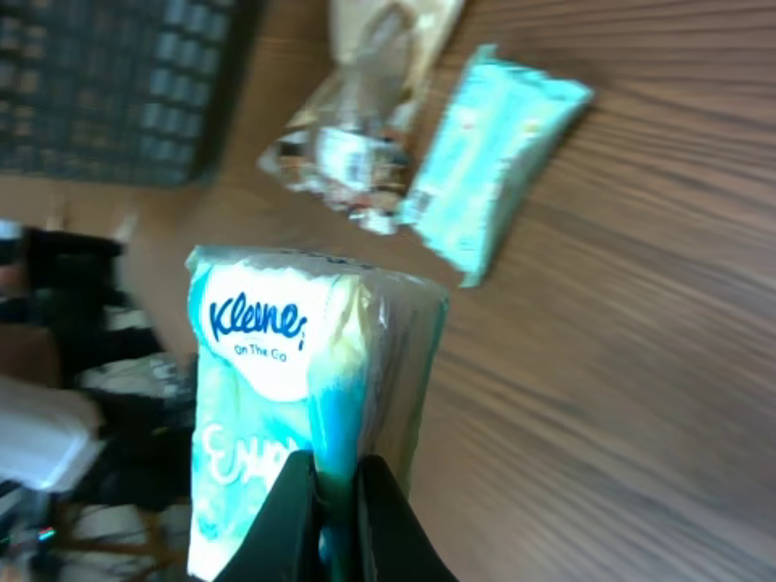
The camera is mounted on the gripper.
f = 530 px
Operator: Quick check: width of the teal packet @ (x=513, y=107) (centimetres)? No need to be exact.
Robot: Best guess: 7 cm.
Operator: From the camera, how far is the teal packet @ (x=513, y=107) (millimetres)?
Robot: The camera is 285 mm from the teal packet @ (x=513, y=107).
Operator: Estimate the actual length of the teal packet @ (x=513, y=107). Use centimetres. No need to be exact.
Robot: About 12 cm, I think.
